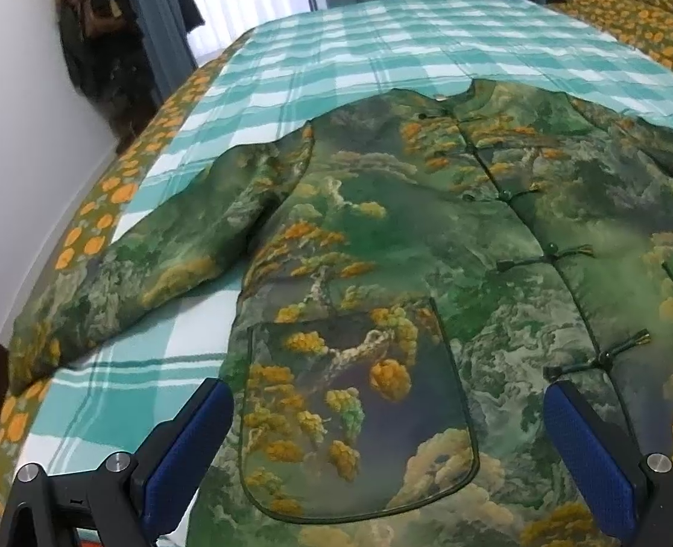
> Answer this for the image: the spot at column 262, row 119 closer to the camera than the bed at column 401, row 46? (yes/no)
yes
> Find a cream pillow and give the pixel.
This image doesn't seem to have a cream pillow in it.
